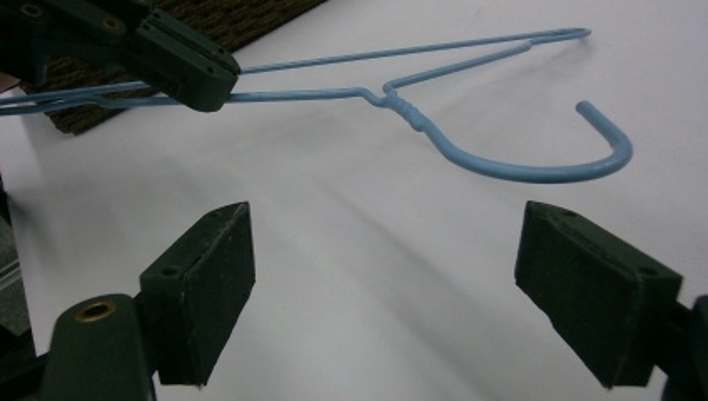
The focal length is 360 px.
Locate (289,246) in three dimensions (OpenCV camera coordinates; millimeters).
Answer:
(-35, 25, 198)

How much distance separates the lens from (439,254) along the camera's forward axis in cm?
17.6

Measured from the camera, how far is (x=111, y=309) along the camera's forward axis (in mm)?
61

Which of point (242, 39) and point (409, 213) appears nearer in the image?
point (409, 213)

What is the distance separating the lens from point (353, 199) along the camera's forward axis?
0.21 m

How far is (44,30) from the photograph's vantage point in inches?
4.72

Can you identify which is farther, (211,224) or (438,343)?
(438,343)

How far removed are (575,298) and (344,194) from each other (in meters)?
0.15

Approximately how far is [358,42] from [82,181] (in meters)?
0.25

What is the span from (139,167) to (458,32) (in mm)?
279

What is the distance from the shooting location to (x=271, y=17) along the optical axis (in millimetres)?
368

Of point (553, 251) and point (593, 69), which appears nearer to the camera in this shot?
point (553, 251)

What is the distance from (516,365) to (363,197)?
11.2 cm

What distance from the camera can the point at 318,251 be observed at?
0.19 m

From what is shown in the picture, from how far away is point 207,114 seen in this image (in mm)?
300

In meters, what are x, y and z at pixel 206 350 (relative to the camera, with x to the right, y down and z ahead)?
(-0.028, 0.029, 0.069)

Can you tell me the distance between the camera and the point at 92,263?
8.54 inches

